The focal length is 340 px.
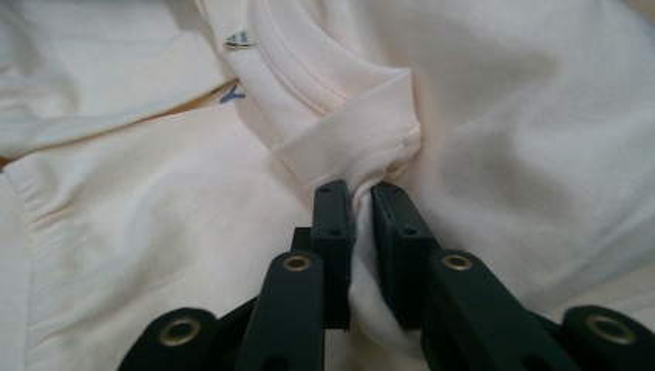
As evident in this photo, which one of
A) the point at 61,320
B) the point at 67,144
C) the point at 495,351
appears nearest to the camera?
the point at 495,351

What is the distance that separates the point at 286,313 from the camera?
5.7 centimetres

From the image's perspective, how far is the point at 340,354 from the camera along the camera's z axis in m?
0.082

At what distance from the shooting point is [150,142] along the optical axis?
123 mm

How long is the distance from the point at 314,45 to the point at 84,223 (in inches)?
3.60

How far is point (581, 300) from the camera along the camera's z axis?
0.278 feet

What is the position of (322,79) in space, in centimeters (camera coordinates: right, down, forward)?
(-0.2, -3.6, 11.5)

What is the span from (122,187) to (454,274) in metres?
0.104

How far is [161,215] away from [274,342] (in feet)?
0.217

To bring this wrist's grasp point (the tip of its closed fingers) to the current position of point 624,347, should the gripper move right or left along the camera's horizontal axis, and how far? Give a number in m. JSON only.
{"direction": "right", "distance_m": 0.036}

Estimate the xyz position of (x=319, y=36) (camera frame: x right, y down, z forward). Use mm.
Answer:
(-3, -50, 113)

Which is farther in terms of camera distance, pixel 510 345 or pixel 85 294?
pixel 85 294

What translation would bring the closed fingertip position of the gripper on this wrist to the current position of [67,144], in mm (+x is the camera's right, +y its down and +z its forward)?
(-100, -21, 5)

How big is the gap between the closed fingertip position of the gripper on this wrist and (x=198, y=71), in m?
0.097

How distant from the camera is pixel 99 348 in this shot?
8.1 cm

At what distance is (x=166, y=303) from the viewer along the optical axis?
0.087 m

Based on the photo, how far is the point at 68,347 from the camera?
0.081 metres

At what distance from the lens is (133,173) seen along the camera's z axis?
114 millimetres

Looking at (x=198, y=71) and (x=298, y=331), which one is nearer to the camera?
(x=298, y=331)

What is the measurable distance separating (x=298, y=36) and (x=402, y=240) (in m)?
0.084

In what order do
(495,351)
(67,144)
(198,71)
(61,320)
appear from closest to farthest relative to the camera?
(495,351), (61,320), (67,144), (198,71)

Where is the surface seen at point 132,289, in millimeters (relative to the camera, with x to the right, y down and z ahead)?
(-51, 28, 88)

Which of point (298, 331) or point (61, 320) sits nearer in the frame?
point (298, 331)

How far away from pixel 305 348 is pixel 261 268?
0.047 metres

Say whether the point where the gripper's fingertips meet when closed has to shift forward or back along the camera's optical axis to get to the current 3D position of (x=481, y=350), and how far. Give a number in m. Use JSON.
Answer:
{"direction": "back", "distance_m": 0.063}

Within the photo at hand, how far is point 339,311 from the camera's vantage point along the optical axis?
0.261 ft
